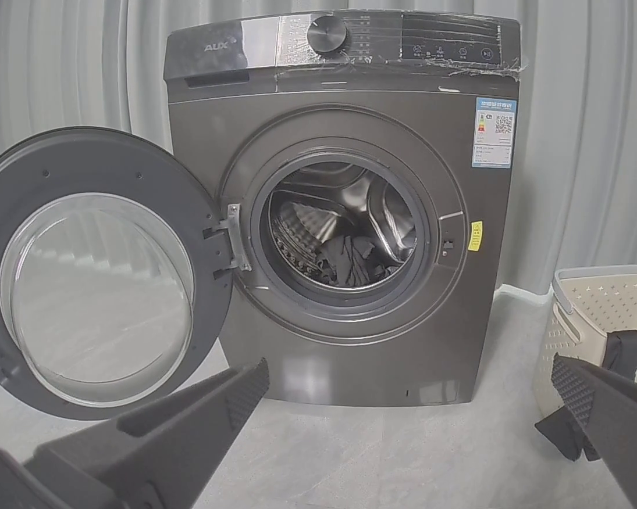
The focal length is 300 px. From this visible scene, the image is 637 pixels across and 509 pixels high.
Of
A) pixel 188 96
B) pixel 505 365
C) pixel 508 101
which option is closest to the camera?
pixel 508 101

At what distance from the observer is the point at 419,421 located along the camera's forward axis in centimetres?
67.8

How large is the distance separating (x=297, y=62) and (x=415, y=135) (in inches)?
8.35

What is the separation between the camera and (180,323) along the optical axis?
459 millimetres

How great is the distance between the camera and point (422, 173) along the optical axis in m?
0.453

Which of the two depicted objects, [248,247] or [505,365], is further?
[505,365]

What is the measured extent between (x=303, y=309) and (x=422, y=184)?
1.124 feet

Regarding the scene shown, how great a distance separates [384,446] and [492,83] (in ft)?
2.536

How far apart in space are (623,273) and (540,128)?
1.830ft

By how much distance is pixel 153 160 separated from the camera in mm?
425

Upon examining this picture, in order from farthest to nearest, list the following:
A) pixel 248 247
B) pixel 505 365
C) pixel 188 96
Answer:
pixel 505 365 → pixel 248 247 → pixel 188 96

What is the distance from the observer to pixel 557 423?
0.430 meters

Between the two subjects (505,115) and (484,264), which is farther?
(484,264)

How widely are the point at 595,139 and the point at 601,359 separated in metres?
0.803

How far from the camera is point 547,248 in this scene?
90.0cm

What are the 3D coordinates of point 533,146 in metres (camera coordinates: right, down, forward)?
(0.715, -0.362, 0.805)

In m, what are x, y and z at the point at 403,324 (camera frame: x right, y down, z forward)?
(0.165, 0.145, 0.592)

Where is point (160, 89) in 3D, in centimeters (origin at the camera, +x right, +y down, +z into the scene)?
(-64.0, -59.5, 103.5)

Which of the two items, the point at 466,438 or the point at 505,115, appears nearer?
the point at 505,115

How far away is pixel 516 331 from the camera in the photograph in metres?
0.865

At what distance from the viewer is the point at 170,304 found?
0.476 m

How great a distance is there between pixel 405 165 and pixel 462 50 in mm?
200

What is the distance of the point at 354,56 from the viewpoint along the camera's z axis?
0.380 m
